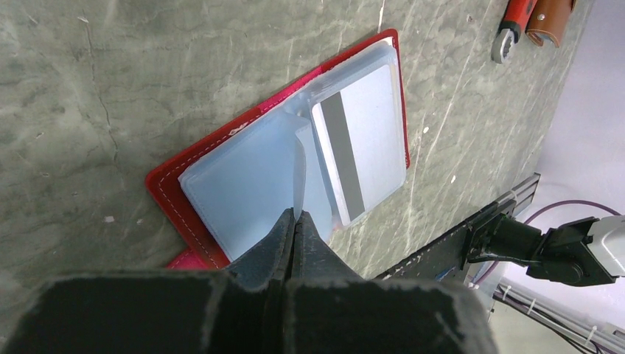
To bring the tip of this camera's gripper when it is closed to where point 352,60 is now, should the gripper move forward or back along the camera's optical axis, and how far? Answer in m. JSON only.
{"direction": "forward", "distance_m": 0.023}

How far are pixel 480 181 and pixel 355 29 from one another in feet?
1.054

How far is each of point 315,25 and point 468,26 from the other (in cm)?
17.3

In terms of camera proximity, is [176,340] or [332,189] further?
[332,189]

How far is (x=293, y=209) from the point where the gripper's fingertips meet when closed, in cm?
0.7

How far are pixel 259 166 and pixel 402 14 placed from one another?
0.137 metres

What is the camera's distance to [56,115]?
0.099 m

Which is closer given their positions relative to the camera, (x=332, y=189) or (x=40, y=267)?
(x=40, y=267)

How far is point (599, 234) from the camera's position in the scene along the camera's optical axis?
0.389m

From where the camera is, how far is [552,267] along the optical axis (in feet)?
1.389

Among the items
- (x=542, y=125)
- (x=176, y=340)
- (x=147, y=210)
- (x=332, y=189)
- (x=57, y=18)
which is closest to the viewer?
(x=176, y=340)

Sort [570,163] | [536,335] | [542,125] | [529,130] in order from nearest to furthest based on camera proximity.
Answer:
[529,130]
[542,125]
[570,163]
[536,335]

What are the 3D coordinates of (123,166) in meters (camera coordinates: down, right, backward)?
(-0.005, -0.070, -0.117)

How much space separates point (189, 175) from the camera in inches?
4.95

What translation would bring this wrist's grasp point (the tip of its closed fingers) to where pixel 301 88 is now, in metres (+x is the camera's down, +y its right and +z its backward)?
(-0.062, 0.001, -0.008)

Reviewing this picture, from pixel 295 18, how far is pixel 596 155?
28.95 inches

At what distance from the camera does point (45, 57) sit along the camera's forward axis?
0.305 feet

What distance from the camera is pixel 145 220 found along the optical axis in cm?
12.9

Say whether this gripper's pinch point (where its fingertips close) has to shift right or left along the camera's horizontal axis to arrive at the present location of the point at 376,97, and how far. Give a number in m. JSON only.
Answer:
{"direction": "right", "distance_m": 0.042}

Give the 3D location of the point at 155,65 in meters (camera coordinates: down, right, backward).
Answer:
(-0.041, -0.056, -0.113)

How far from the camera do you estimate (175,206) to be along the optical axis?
0.130 meters

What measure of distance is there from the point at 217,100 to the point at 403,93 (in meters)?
0.142

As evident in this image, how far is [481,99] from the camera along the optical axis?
33.1cm

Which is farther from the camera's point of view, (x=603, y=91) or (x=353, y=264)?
(x=603, y=91)

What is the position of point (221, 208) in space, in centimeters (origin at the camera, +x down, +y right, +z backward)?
(1.3, -3.9, -13.9)

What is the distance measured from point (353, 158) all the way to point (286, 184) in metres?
0.046

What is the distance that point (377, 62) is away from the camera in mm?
169
